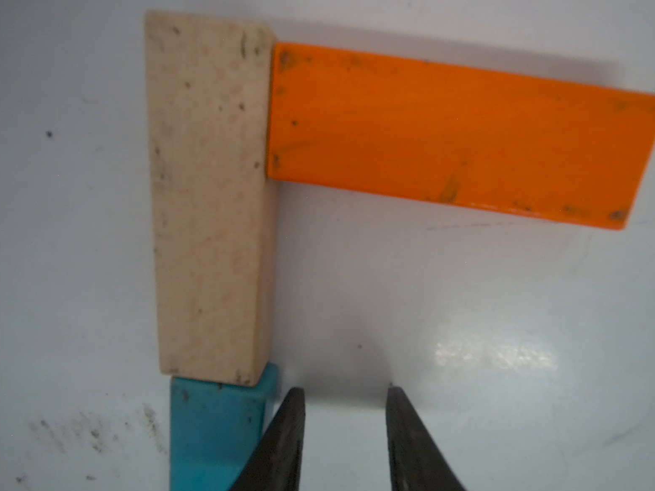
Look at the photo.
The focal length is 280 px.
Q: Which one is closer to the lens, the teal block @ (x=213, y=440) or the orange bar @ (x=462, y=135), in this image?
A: The orange bar is closest.
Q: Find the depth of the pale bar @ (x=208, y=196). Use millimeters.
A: 71 millimeters, roughly.
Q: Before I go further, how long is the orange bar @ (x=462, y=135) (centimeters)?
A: Roughly 8.9 centimeters at its longest.
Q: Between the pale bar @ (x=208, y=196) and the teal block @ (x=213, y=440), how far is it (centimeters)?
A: Just about 7.1 centimeters.
